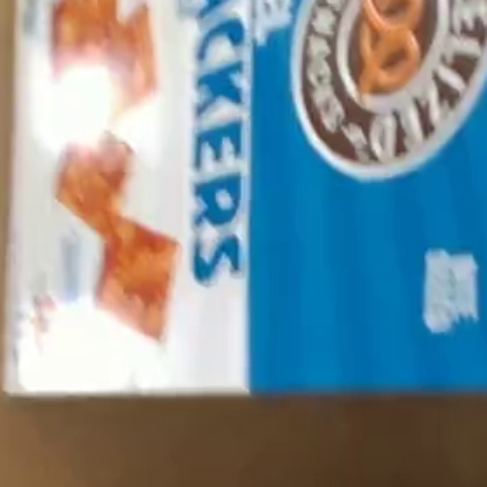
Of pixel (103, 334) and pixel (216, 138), pixel (216, 138) is higher.
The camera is 32 cm above the shelf.
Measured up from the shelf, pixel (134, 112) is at 8 cm.
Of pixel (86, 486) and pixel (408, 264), pixel (86, 486) is lower.
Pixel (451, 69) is 19 cm above the shelf.
